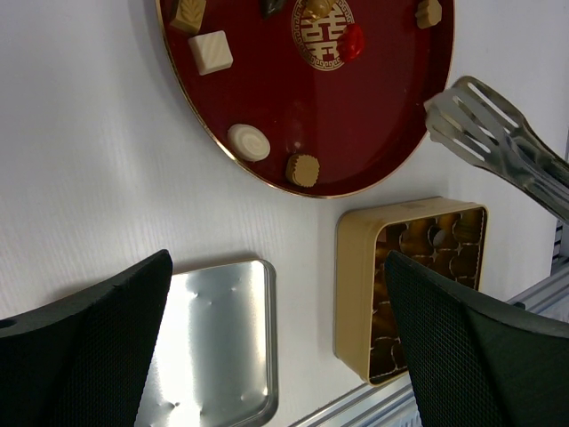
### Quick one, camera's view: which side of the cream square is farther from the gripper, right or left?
left

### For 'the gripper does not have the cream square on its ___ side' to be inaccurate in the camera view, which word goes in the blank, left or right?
left

